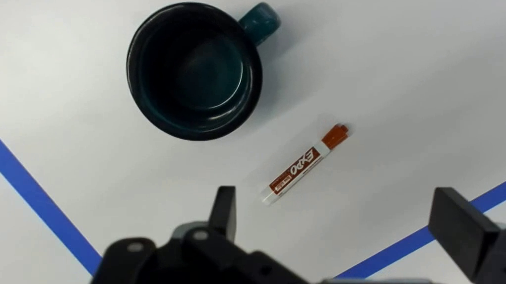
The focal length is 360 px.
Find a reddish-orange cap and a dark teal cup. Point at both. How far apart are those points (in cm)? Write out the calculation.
Reddish-orange cap: at (335, 136), depth ≈ 39.9 cm
Dark teal cup: at (194, 63), depth ≈ 35.7 cm
Difference in the image plane ≈ 16.2 cm
Depth difference = 39.9 - 35.7 = 4.2 cm
Straight-line distance = √(difference in the image plane² + depth difference²) = √(16.2² + 4.2²) = 16.7 cm
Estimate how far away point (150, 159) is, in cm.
39.6
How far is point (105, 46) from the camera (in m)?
0.359
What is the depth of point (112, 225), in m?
0.412
